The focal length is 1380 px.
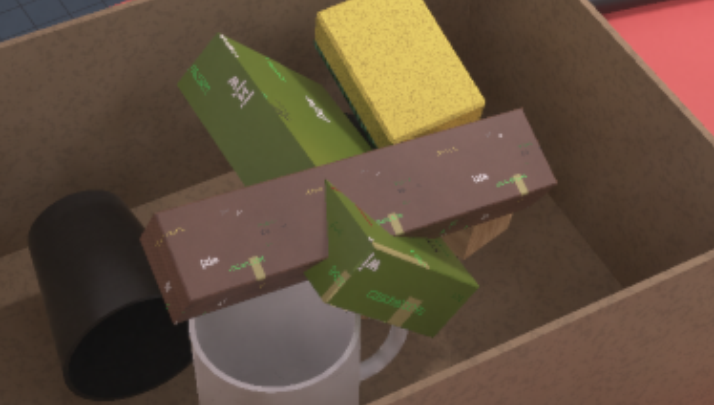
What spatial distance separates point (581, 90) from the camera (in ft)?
2.704

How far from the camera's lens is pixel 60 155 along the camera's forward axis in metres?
0.836

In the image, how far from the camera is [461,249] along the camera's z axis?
2.548 ft

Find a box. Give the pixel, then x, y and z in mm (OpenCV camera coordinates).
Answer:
[293, 211], at (-31, 4, 669)

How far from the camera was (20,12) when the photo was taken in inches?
82.37

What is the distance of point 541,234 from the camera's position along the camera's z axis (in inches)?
35.13

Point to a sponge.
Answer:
(396, 65)

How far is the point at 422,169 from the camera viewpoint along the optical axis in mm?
703

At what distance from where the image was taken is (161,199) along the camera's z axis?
2.975 feet

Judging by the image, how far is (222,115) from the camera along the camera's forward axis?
0.741m
